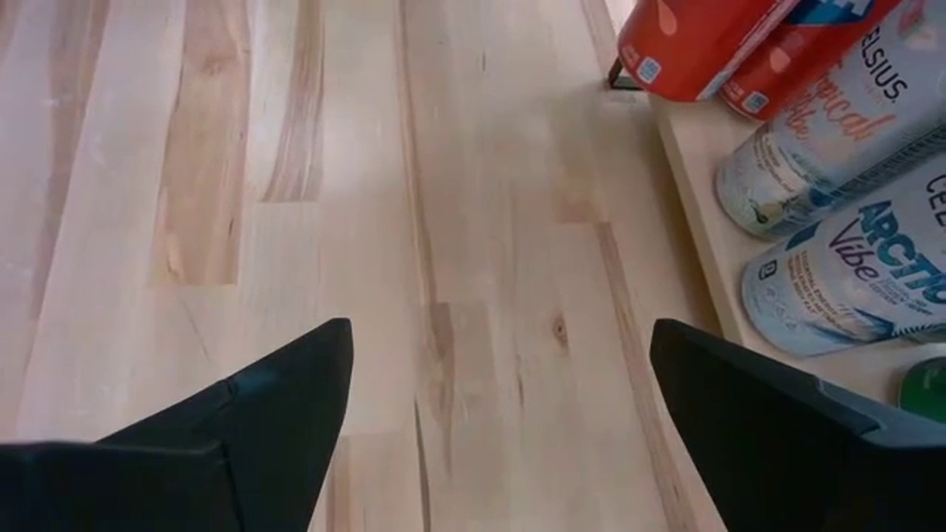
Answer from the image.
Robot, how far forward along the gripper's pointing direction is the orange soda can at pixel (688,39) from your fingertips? About 169 mm.
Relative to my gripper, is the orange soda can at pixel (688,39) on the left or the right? My answer: right.
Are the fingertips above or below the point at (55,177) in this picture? The fingertips appear below the point at (55,177) in the picture.
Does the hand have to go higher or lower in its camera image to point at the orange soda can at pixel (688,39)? Up, in the camera frame.
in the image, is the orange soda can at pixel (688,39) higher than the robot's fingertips Yes.
